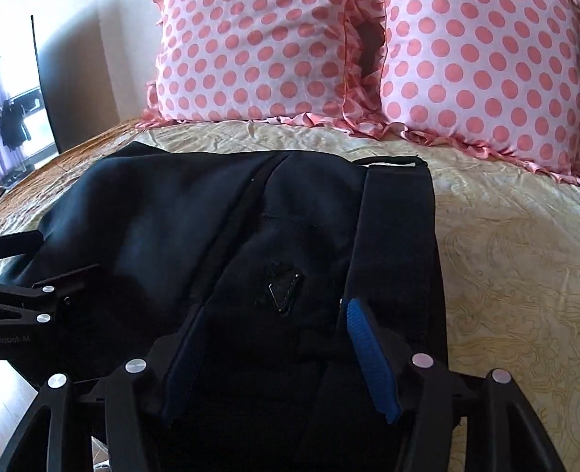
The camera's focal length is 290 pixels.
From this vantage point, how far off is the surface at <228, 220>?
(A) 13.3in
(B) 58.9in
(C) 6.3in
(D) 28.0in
C
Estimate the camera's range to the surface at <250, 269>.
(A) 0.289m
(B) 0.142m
B
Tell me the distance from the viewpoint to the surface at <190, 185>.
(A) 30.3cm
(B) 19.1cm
B
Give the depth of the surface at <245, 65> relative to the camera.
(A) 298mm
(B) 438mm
B
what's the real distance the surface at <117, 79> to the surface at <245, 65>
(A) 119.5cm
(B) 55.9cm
B
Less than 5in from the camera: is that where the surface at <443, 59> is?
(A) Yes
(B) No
B
